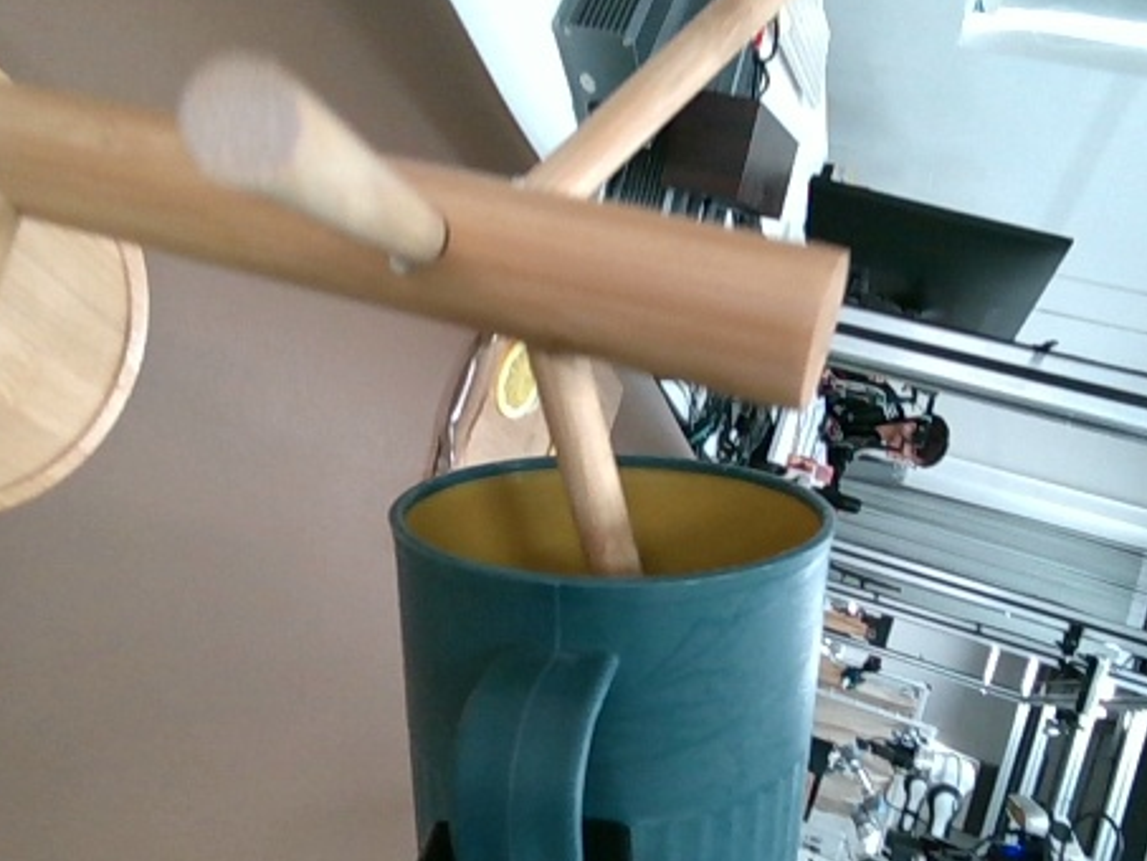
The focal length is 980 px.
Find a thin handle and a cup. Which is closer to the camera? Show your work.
Thin handle: pixel (262, 135), depth ≈ 7.4 cm
Cup: pixel (644, 700), depth ≈ 14.1 cm
Comparison: 7.4 < 14.1
Closer: thin handle
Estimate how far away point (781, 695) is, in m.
0.154
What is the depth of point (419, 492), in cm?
18.6
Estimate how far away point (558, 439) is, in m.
0.163
